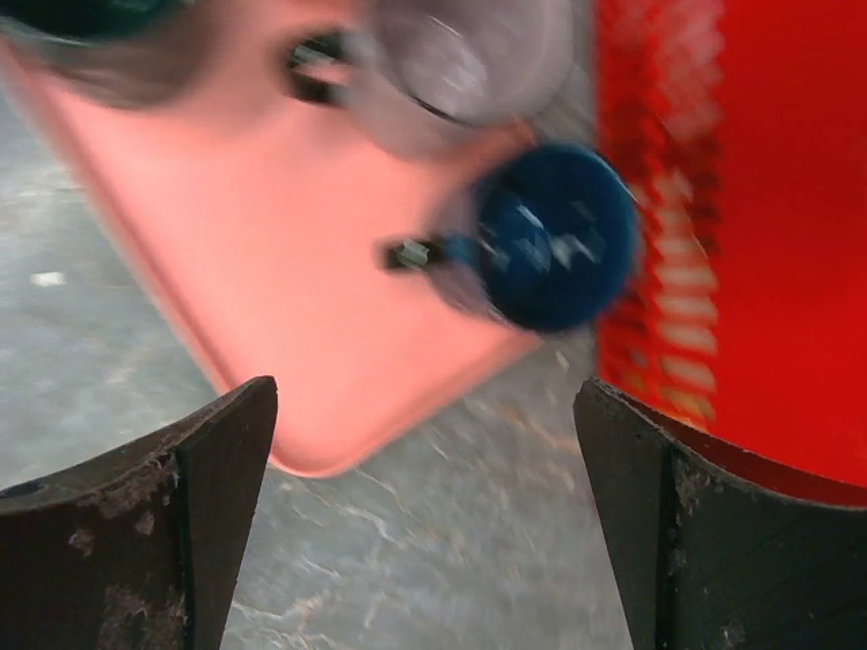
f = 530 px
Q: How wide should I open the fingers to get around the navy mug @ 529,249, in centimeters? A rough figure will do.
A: around 10 centimeters
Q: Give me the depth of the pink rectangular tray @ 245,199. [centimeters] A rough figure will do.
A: around 28 centimeters
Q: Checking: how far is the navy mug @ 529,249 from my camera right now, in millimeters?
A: around 319 millimeters
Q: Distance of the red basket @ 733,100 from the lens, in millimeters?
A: around 224 millimeters
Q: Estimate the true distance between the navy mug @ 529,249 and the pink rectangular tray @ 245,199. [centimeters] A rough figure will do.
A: around 16 centimeters
